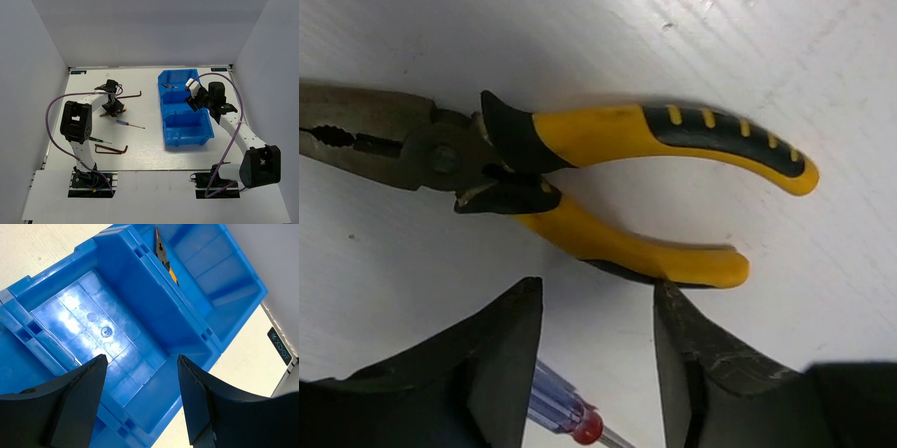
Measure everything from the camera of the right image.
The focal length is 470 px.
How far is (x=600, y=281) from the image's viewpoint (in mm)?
159

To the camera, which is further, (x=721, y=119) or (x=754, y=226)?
(x=754, y=226)

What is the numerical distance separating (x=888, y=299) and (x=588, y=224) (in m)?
0.140

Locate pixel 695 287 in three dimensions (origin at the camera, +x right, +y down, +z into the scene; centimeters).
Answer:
(3.4, 2.2, 16.3)

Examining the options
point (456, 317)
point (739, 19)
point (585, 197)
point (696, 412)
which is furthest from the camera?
point (456, 317)

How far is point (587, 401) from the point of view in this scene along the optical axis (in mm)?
199

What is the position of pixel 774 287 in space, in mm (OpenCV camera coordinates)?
(68, 24, 175)

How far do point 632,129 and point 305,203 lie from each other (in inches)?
3.53

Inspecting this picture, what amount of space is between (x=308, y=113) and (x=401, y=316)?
0.076 metres

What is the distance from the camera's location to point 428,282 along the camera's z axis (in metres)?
0.148

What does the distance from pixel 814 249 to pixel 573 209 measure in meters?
0.093

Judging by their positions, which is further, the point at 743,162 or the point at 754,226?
the point at 754,226

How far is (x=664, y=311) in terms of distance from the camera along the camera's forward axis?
12.2cm

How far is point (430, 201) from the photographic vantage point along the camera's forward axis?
0.132 meters

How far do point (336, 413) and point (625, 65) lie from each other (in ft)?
0.324

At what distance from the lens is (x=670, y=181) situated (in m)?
0.140

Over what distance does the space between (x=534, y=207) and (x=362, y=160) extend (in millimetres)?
42

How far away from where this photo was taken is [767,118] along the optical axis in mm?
133

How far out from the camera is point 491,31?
0.357 feet

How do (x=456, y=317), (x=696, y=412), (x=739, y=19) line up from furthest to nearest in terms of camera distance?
1. (x=456, y=317)
2. (x=739, y=19)
3. (x=696, y=412)

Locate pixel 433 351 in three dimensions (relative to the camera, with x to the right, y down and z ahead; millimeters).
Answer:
(-30, 24, 86)

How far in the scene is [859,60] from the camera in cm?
12.7

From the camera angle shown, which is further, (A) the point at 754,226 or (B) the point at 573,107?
(A) the point at 754,226
